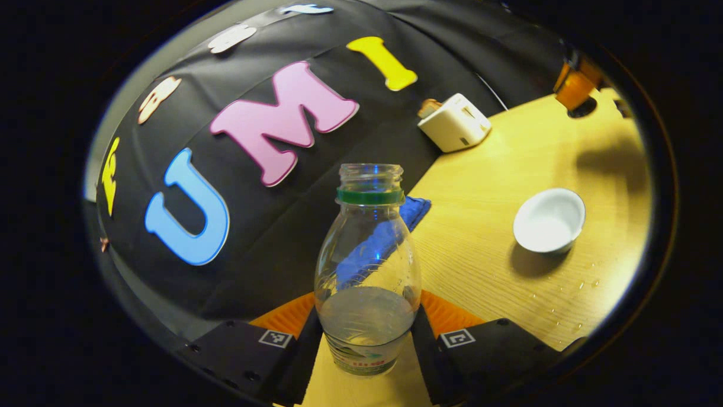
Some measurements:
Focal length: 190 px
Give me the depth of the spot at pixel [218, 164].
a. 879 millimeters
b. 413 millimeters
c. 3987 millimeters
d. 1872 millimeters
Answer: b
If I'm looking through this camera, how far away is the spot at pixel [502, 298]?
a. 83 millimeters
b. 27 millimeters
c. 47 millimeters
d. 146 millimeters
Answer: d
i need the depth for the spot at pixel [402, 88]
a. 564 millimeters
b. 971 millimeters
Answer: a
